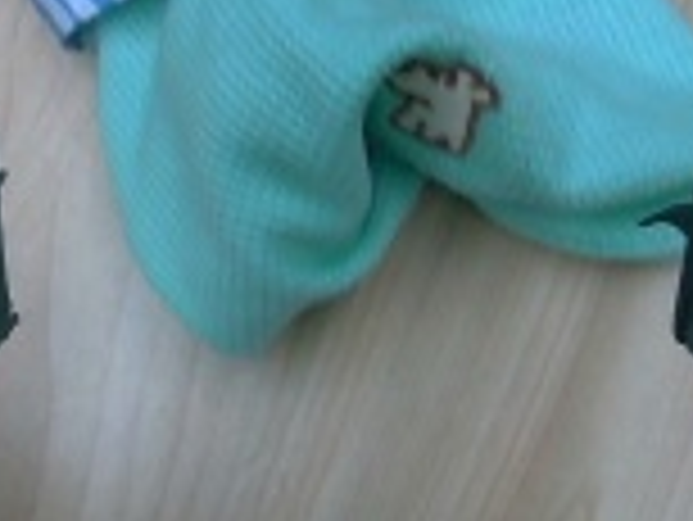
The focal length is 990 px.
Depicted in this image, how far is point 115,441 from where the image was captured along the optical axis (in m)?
0.218

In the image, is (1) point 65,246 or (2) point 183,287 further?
(1) point 65,246

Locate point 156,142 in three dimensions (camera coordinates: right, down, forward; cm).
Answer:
(-3.9, -2.4, 19.9)

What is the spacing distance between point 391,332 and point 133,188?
63mm

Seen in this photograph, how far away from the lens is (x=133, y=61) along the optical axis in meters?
0.213

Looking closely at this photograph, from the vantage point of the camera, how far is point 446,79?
6.68 inches

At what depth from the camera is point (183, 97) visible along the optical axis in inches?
7.18

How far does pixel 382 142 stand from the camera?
0.195 metres

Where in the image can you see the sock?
[378, 115]

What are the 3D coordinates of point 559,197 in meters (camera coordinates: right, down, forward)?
(0.039, -0.012, 0.185)

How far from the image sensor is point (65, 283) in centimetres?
22.8

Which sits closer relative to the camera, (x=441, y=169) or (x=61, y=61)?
(x=441, y=169)

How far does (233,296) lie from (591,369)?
0.075 m

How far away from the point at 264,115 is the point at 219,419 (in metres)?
0.077

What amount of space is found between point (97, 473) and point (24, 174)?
7.5 centimetres

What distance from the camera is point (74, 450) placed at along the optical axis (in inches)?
8.64

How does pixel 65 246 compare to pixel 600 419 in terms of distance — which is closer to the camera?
pixel 600 419

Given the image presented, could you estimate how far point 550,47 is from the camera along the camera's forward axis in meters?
0.203
